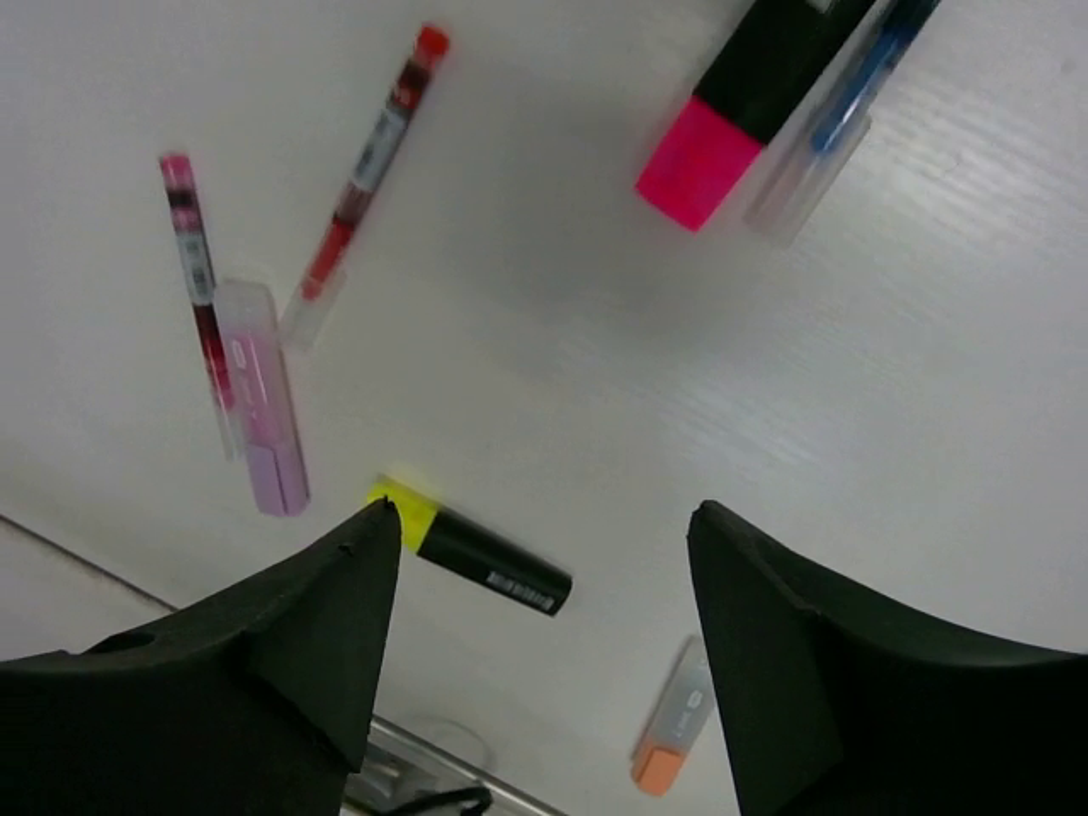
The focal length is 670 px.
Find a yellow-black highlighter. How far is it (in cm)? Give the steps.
Location: (436, 534)
Opposite edges: (453, 572), (478, 526)
Apparent span = √((478 - 453)² + (572 - 526)²) = 52 px
Actual span ≈ 2.6 cm
Depth = focal length × actual span / apparent span = 670 × 2.6 / 52 = 33.5 cm
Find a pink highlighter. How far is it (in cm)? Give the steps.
Location: (243, 305)
Opposite edges: (236, 402), (287, 392)
Apparent span = √((287 - 236)² + (402 - 392)²) = 52 px
Actual span ≈ 2.3 cm
Depth = focal length × actual span / apparent span = 670 × 2.3 / 52 = 29.6 cm
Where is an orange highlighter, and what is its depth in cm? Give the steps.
Location: (685, 704)
Opposite edges: (656, 707), (700, 729)
Apparent span = √((700 - 656)² + (729 - 707)²) = 49 px
Actual span ≈ 2.4 cm
Depth = focal length × actual span / apparent span = 670 × 2.4 / 49 = 32.8 cm
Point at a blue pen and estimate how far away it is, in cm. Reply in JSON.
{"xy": [889, 55], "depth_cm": 18.0}
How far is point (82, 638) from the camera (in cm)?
46.3
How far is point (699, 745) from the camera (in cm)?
36.3
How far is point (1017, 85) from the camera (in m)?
0.18
